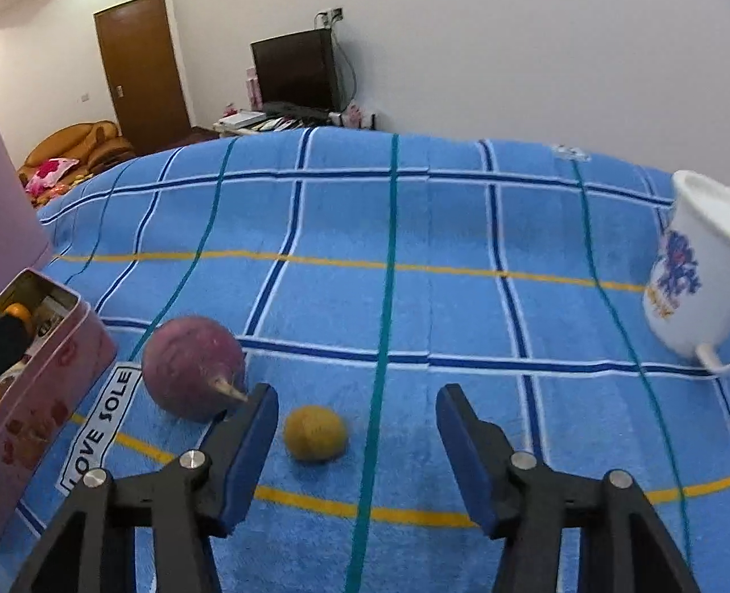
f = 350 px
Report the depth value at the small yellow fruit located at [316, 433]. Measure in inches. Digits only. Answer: 5.2
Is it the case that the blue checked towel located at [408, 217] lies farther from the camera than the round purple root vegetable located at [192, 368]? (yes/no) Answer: Yes.
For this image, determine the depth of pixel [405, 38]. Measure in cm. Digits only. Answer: 115.3
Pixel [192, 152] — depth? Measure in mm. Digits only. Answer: 307
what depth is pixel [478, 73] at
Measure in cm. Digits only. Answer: 103.8
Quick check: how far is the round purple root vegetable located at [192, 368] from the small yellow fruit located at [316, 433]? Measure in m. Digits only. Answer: 0.060
